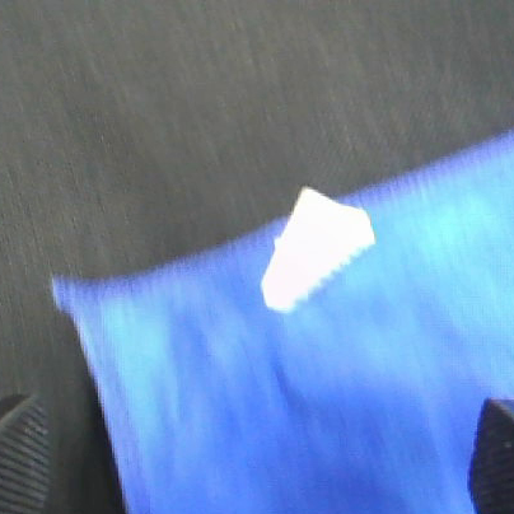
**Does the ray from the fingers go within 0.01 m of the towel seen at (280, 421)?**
No

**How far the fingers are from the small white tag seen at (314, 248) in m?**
0.076 m away.

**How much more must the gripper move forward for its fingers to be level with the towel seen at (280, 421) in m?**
Around 0.038 m forward.

